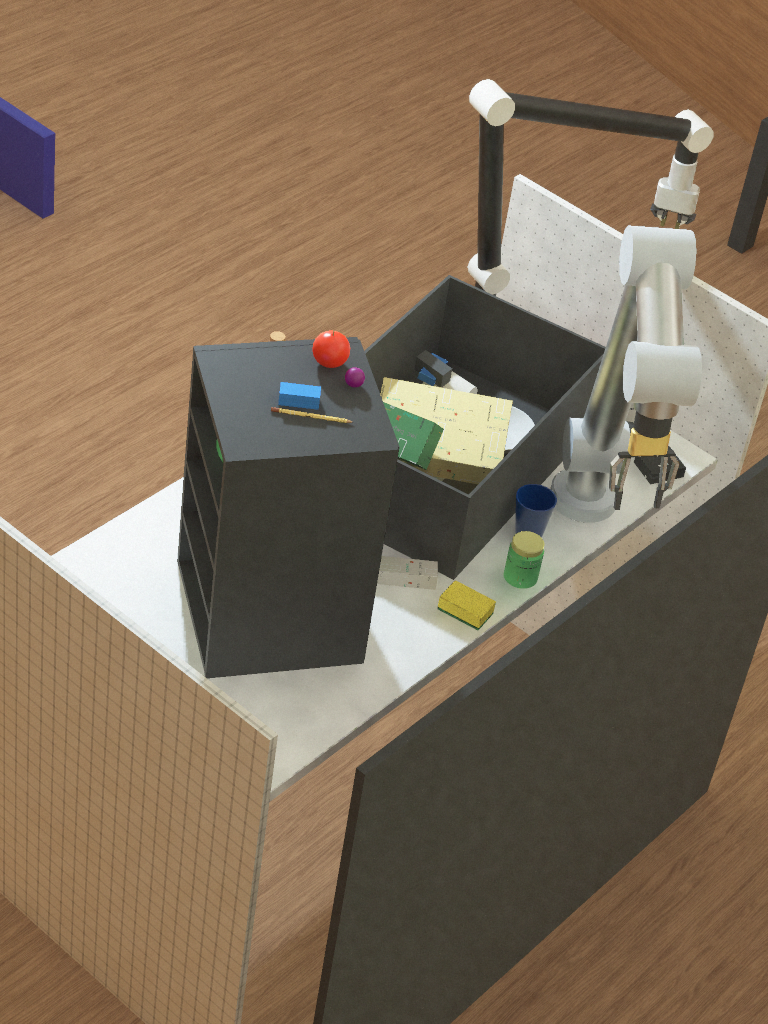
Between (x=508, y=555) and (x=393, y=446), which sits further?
(x=508, y=555)

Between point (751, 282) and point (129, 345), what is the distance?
6.565 feet

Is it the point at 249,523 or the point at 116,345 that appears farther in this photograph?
the point at 116,345

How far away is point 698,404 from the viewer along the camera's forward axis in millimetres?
4724

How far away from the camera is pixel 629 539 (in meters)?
5.069

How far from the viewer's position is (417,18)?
25.411ft

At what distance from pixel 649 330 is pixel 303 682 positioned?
0.912 meters

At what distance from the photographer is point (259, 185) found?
22.432 ft

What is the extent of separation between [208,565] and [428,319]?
92.2 centimetres

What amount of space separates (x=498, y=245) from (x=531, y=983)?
161.0 cm

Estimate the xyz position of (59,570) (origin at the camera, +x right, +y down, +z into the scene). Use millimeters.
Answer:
(-590, 106, 3899)

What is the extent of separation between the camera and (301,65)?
740.9 centimetres

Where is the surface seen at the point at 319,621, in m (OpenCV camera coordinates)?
(-0.119, 0.202, 3.946)

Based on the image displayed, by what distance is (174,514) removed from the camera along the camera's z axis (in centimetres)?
429.7

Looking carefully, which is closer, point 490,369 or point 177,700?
point 177,700

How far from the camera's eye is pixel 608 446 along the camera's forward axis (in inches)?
169.93

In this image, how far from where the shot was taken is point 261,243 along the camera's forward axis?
6605mm
